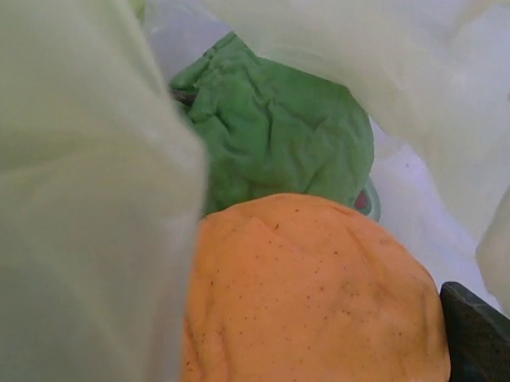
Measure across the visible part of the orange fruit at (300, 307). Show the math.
Physical size ≈ 5.2 cm
Edge pixels: (188, 307), (441, 307)
Apparent size = 441 − 188 = 253 px
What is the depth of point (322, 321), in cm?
8.1
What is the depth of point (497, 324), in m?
0.072
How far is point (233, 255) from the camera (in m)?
0.090
